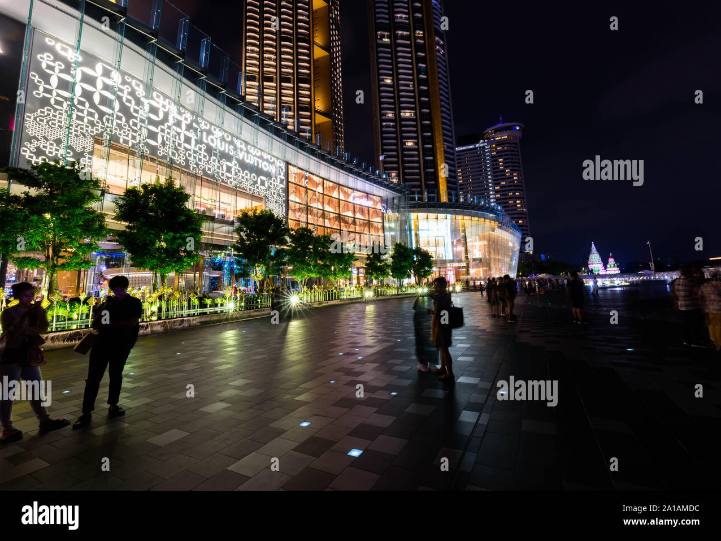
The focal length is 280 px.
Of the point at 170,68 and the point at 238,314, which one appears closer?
the point at 238,314

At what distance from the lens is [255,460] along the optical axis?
9.25ft

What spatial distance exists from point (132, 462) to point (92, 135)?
23859 millimetres

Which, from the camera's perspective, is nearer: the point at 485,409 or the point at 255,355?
the point at 485,409

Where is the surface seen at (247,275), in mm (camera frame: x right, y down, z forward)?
(-7528, 287, 19022)

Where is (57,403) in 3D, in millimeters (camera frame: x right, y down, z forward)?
(-4763, 2088, 4482)

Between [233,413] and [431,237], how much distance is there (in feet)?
203

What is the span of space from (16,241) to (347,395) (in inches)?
487

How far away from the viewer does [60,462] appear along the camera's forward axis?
9.45ft

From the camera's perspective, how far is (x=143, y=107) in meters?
21.1

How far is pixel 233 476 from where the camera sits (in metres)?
2.57

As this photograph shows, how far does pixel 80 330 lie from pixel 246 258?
9744 millimetres

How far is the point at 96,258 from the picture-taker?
19811 millimetres

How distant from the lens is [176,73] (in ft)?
74.6

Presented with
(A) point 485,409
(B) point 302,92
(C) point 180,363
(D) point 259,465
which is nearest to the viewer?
(D) point 259,465

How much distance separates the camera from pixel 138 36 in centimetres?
2034

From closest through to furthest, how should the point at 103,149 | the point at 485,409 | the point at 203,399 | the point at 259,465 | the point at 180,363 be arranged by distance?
the point at 259,465 → the point at 485,409 → the point at 203,399 → the point at 180,363 → the point at 103,149

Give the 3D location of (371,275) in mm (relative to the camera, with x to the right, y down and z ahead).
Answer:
(1541, 587, 38937)

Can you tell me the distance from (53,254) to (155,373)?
803 centimetres

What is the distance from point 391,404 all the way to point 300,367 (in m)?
2.85

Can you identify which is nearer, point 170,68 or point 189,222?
point 189,222

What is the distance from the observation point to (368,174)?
154ft

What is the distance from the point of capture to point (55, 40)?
1721 cm
